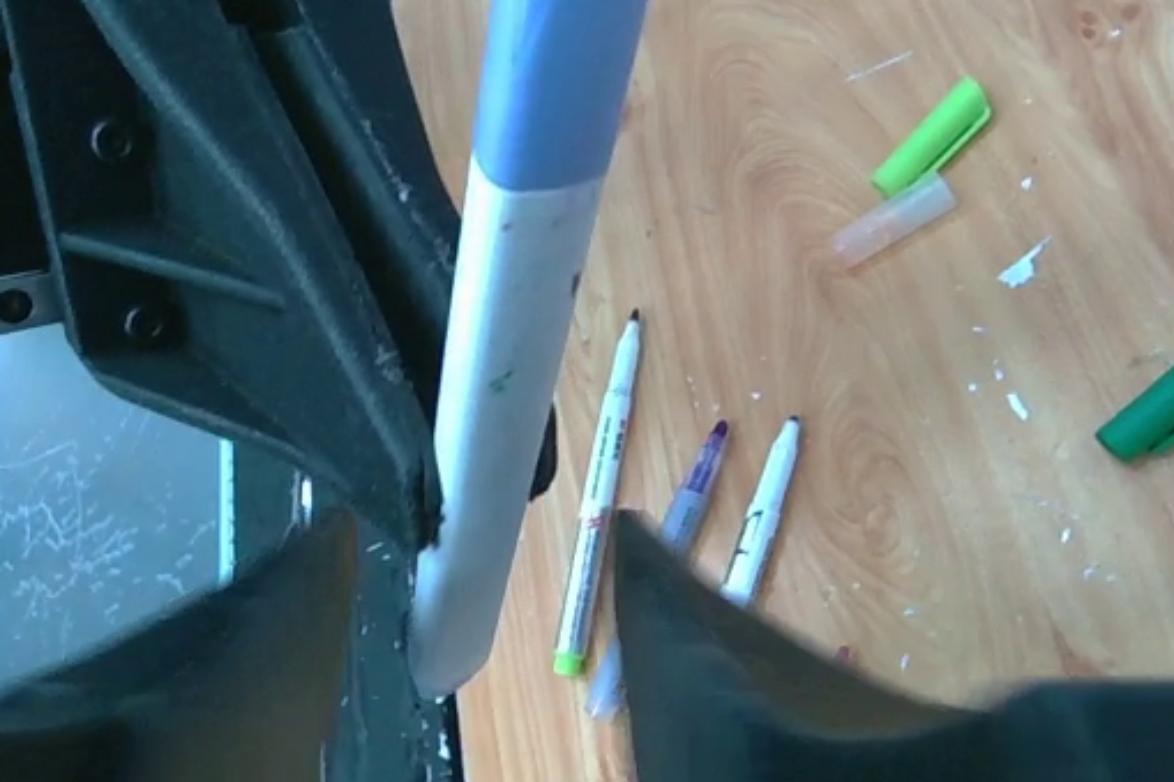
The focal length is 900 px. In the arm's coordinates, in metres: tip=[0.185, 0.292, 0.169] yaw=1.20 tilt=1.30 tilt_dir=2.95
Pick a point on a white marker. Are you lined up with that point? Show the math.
White marker: pixel (764, 515)
Where the gripper would land if it went straight down: (480, 529)
Gap right in the picture ≈ -0.001 m
Gap up in the picture ≈ 0.036 m
Picture right, in the arm's axes = (cos(yaw), sin(yaw)) = (cos(1.20), sin(1.20)) = (0.362, 0.932)
Picture up, in the arm's axes = (-sin(yaw), cos(yaw)) = (-0.932, 0.362)
Move = gap right * picture right + gap up * picture up = -0.001 * (0.362, 0.932) + 0.036 * (-0.932, 0.362) = (-0.034, 0.012) m
Goal = tip + move = (0.185, 0.292) + (-0.034, 0.012) = (0.151, 0.304) m
Distance to move = sqrt((-0.034)^2 + 0.012^2) = 0.036 m
Lined up (within 0.02 m)? 0.036 >= 0.02, so no
